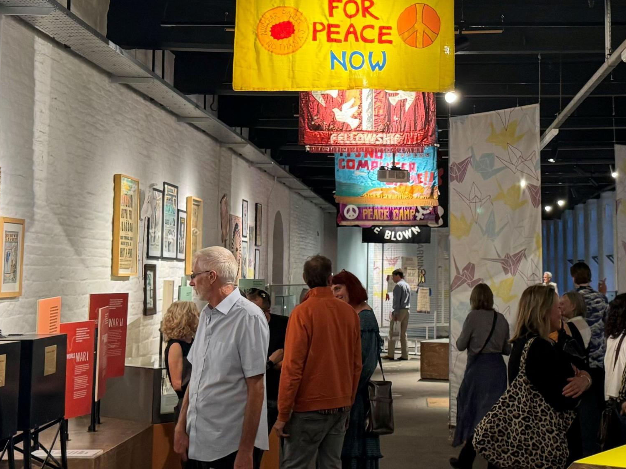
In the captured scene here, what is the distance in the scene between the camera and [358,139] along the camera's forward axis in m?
8.25

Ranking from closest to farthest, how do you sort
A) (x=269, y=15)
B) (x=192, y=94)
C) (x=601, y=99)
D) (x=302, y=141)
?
(x=269, y=15) → (x=302, y=141) → (x=192, y=94) → (x=601, y=99)

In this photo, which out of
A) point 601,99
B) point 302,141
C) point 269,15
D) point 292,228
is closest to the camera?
point 269,15

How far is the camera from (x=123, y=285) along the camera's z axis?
8.78m

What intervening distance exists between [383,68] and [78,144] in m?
3.55

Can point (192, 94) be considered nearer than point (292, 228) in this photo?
Yes

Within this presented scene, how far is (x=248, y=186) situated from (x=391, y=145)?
23.2 ft

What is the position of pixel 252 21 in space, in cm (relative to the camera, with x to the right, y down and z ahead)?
(-32, -120, 519)

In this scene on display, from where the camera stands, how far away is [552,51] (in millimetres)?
8794

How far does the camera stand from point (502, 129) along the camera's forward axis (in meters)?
9.06

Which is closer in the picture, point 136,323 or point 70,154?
point 70,154

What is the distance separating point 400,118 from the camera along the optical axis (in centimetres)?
827

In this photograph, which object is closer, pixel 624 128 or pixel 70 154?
pixel 70 154

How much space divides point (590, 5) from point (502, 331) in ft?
11.3

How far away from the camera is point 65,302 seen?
24.4 feet

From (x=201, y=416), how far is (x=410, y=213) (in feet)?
29.5

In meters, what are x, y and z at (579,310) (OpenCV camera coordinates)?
(2.39, 0.68, 7.83)

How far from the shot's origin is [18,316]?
655 cm

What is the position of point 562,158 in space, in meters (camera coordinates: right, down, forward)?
(4.96, -1.52, 17.39)

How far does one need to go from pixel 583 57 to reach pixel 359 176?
337 centimetres

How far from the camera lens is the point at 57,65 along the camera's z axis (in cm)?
730

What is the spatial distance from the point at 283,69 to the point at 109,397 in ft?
9.47

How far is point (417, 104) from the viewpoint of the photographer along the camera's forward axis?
838 cm
